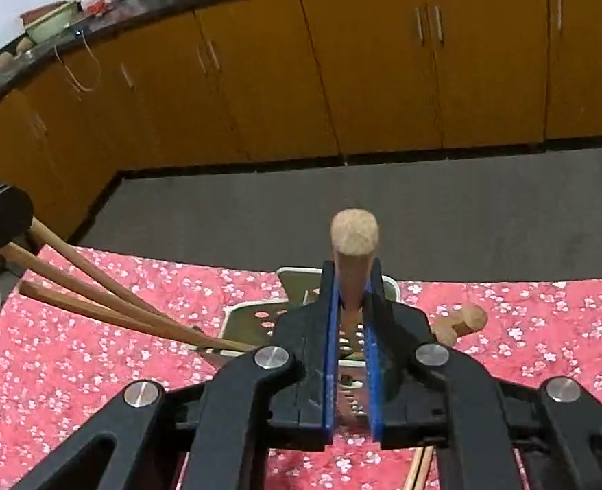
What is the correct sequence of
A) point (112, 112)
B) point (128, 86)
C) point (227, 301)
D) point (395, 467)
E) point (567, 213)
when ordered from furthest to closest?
point (112, 112), point (128, 86), point (567, 213), point (227, 301), point (395, 467)

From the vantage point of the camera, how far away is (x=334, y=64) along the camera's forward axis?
1285 millimetres

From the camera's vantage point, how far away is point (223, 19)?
4.089 feet

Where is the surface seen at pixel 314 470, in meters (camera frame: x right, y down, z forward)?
(0.006, 0.190, 0.320)

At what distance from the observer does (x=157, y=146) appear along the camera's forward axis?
5.819 feet

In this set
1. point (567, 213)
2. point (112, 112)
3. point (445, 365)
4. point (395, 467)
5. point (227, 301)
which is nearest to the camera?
point (445, 365)

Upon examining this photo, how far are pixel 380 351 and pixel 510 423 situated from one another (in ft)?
0.10

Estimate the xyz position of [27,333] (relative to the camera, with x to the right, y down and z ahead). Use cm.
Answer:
(-39.4, 14.4, 51.0)

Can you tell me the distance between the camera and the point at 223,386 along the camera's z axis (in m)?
0.08

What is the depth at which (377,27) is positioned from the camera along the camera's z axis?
115.1 cm

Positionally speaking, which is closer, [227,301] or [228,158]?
[227,301]

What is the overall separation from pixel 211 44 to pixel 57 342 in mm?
1177

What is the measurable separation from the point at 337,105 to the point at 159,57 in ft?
2.30

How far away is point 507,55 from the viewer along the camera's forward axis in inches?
43.41

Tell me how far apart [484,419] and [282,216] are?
4.855 feet

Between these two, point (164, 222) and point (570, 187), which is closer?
point (570, 187)

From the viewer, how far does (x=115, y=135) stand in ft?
5.87

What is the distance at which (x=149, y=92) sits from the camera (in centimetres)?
155.3

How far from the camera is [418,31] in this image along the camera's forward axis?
1.13 metres

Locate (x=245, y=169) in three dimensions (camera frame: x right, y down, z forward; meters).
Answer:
(-0.245, -0.320, 1.809)

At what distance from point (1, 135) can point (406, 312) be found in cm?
176.3

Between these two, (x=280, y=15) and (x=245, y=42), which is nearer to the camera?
(x=280, y=15)

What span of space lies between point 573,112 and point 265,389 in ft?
4.97
